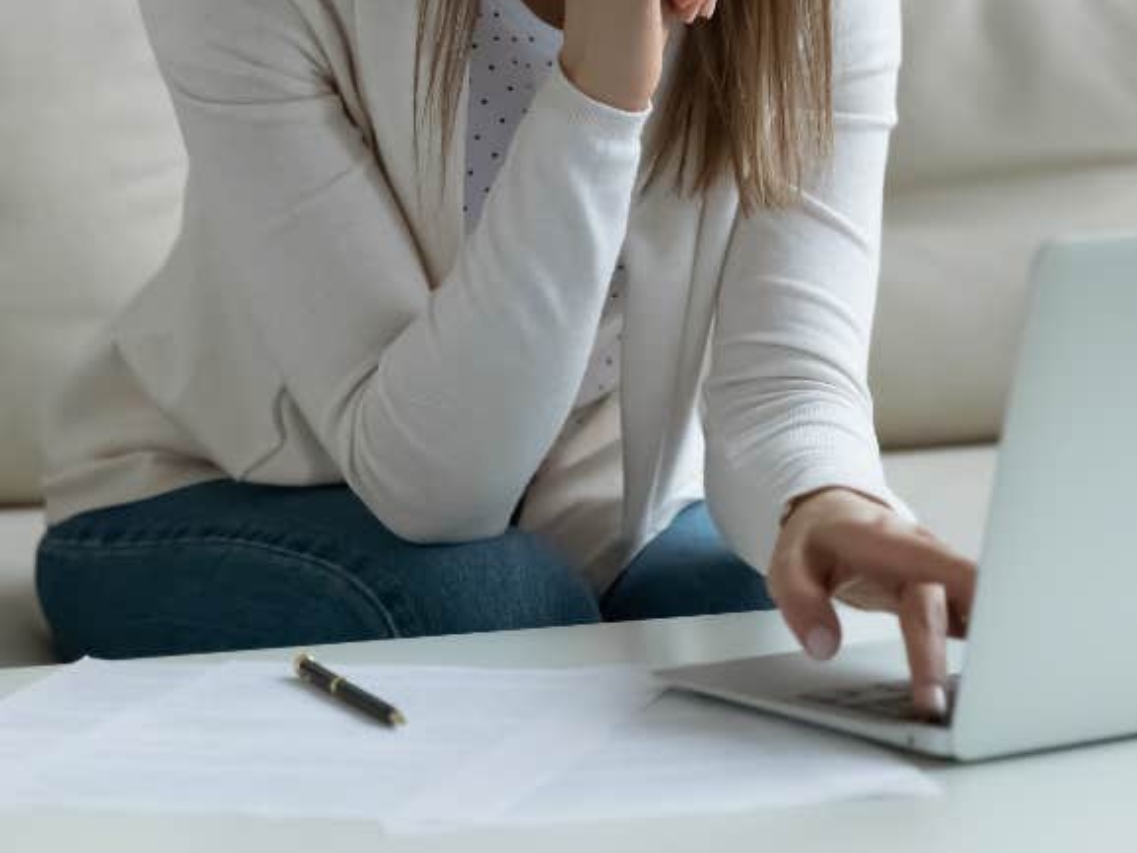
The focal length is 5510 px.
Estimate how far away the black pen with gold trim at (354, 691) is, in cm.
236.5
